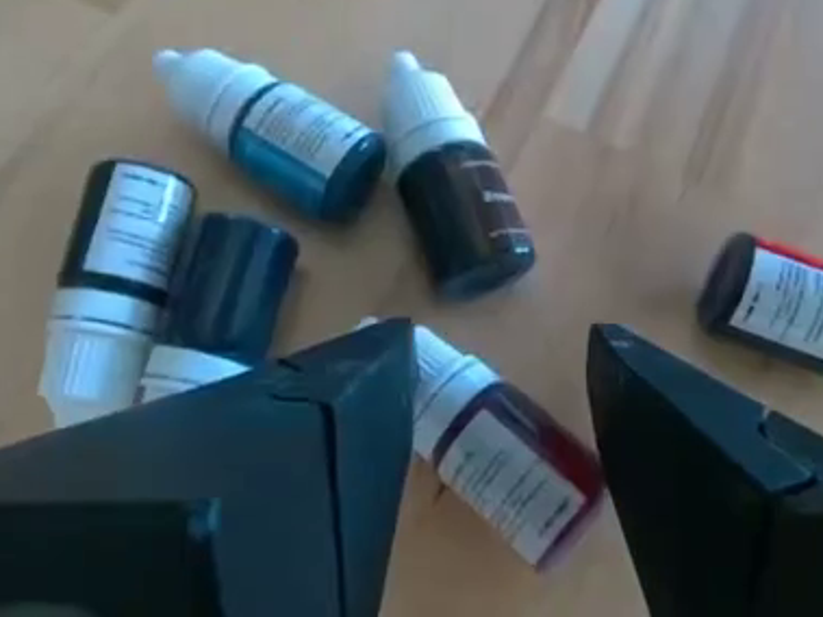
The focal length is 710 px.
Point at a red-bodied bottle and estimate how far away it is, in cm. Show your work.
Pixel: (483, 446)
Endpoints: (444, 486), (528, 397)
Size in pixels = sqrt((528 - 444)**2 + (486 - 397)**2) = 122 px
True size ~ 1.9 cm
Depth = focal length * true size / size in pixels = 710 * 1.9 / 122 = 11.1 cm
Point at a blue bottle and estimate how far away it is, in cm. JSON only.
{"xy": [279, 131], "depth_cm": 12.6}
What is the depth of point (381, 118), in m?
0.142
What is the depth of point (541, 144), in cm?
14.5
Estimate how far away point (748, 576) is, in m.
0.061
